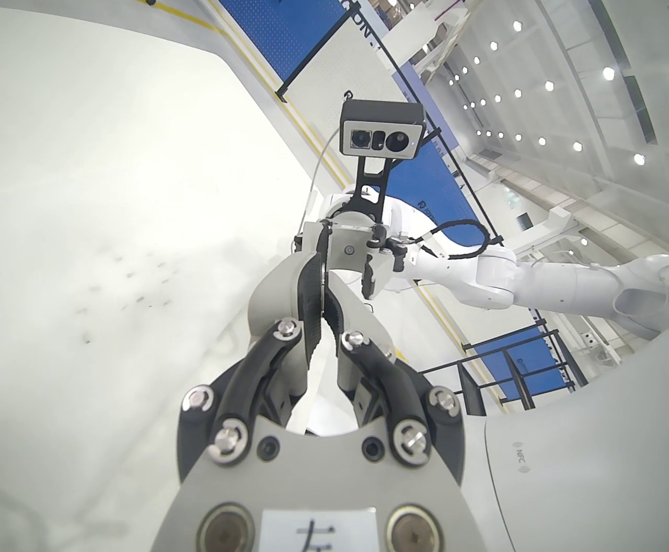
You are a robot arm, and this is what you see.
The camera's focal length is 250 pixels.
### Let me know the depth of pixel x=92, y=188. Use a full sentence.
Pixel x=92, y=188 has a depth from the camera of 22 centimetres.

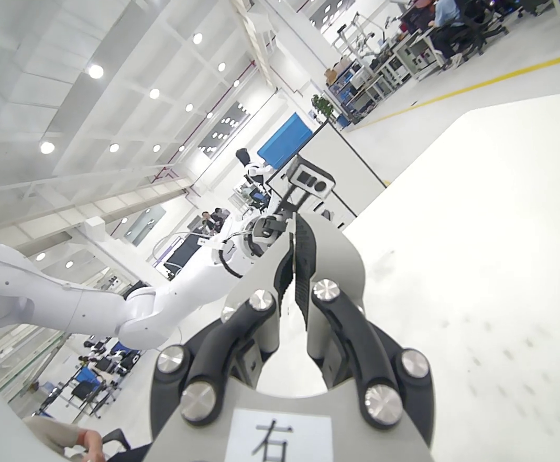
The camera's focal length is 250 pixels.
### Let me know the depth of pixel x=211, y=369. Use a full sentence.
Pixel x=211, y=369 has a depth from the camera of 7 centimetres.

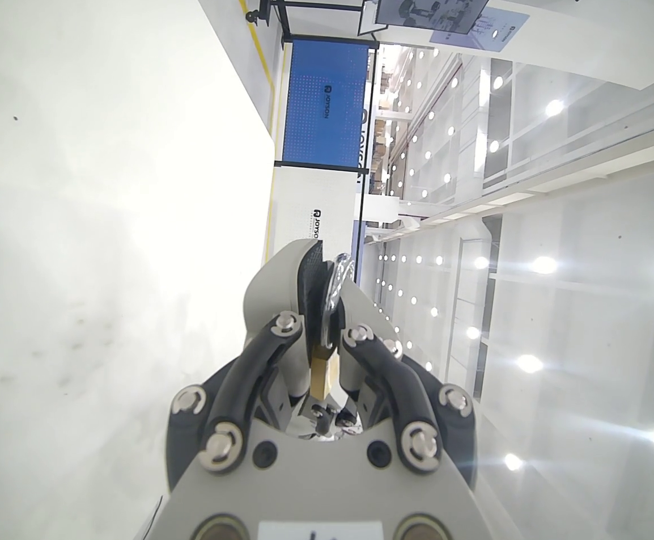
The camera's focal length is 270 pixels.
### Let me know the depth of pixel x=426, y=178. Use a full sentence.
Pixel x=426, y=178 has a depth from the camera of 769 centimetres.

